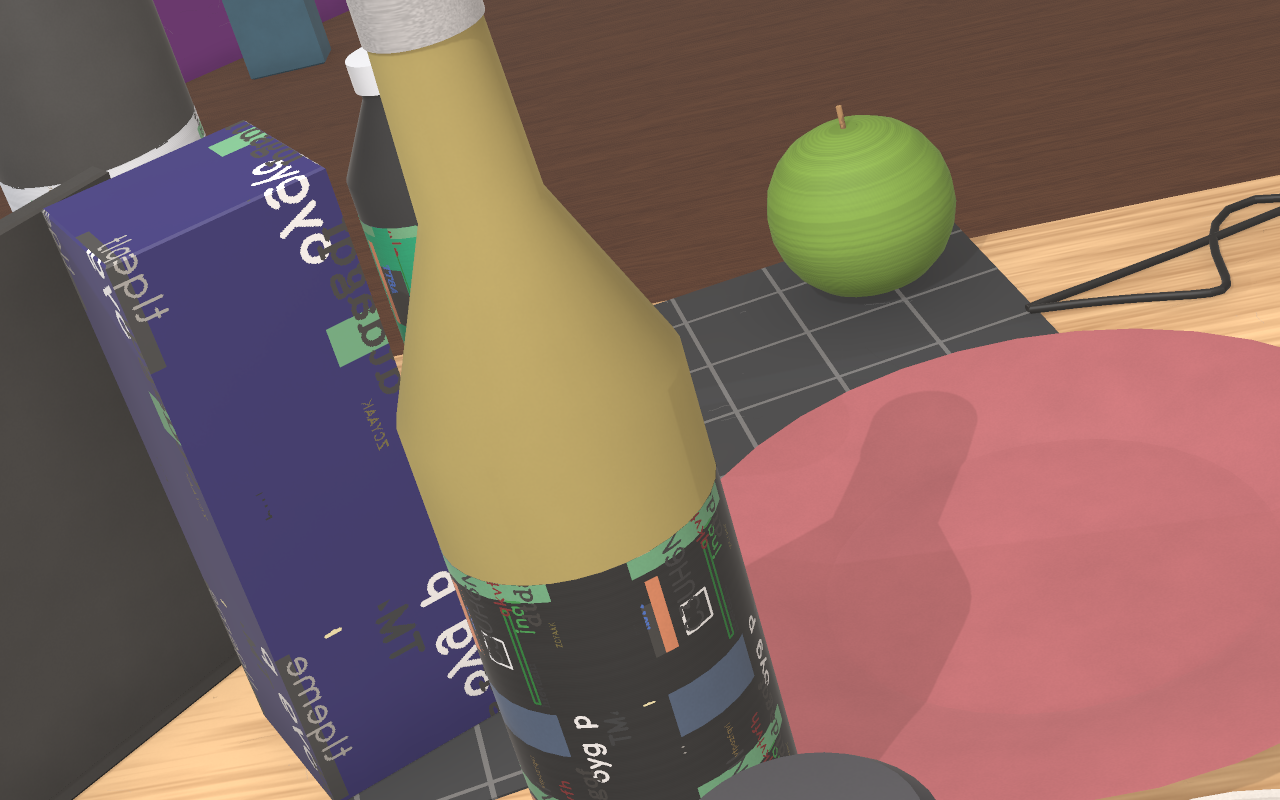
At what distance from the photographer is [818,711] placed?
0.659 meters

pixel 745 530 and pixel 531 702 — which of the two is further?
pixel 745 530

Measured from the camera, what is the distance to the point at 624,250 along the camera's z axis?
115.97 inches

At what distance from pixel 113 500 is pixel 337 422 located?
0.111m

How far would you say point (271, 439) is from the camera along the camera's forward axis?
0.642 meters

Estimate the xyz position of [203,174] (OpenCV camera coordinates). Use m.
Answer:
(-0.136, -0.071, 0.642)

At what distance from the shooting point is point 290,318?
0.632 meters

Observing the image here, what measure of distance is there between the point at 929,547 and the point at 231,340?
0.859 feet

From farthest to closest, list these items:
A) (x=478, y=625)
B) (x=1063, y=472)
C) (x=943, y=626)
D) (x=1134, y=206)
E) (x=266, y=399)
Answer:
(x=1134, y=206), (x=1063, y=472), (x=943, y=626), (x=266, y=399), (x=478, y=625)

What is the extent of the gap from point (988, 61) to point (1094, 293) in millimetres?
2404

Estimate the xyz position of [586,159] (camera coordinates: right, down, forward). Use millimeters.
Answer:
(-85, -383, 3271)

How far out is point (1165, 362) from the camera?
0.779 meters

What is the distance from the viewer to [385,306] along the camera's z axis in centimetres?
298.9

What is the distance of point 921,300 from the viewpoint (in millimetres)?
898

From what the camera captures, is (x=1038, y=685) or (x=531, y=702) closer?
(x=531, y=702)

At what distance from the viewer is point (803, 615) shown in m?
0.714

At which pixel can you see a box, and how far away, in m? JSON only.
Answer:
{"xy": [280, 444], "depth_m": 0.644}

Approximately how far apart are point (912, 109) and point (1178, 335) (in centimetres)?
237.3
